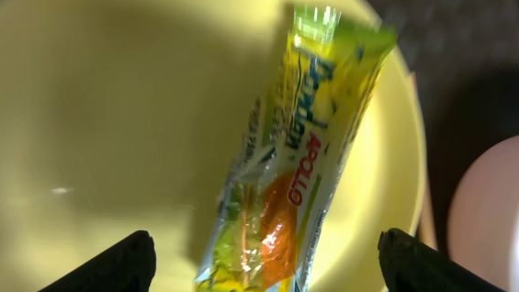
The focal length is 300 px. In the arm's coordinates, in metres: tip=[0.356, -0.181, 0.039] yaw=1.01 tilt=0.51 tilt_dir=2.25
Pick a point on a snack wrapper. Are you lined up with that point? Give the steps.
Snack wrapper: at (304, 117)
Spot straight below the gripper: (249, 222)
Gap right in the image: about 0.021 m
Gap up in the image: about 0.044 m
Image right, in the arm's axes = (cos(yaw), sin(yaw)) = (cos(1.01), sin(1.01)) = (0.532, 0.847)
Image up, in the arm's axes = (-sin(yaw), cos(yaw)) = (-0.847, 0.532)
Move = gap right * image right + gap up * image up = 0.021 * (0.532, 0.847) + 0.044 * (-0.847, 0.532) = (-0.026, 0.041) m
Target = tip + move = (0.356, -0.181) + (-0.026, 0.041) = (0.330, -0.140) m
Length of the move = sqrt((-0.026)^2 + 0.041^2) = 0.049 m
Lined up (within 0.02 m)? 0.049 >= 0.02, so no
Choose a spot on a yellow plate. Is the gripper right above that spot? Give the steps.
Yellow plate: at (120, 66)
Spot straight below the gripper: (249, 222)
Gap right in the image: about -0.056 m
Gap up in the image: about 0.065 m
Image right, in the arm's axes = (cos(yaw), sin(yaw)) = (cos(1.01), sin(1.01)) = (0.532, 0.847)
Image up, in the arm's axes = (-sin(yaw), cos(yaw)) = (-0.847, 0.532)
Move = gap right * image right + gap up * image up = -0.056 * (0.532, 0.847) + 0.065 * (-0.847, 0.532) = (-0.085, -0.013) m
Target = tip + move = (0.356, -0.181) + (-0.085, -0.013) = (0.271, -0.194) m
Length of the move = sqrt((-0.085)^2 + (-0.013)^2) = 0.086 m
Lined up (within 0.02 m)? 0.086 >= 0.02, so no
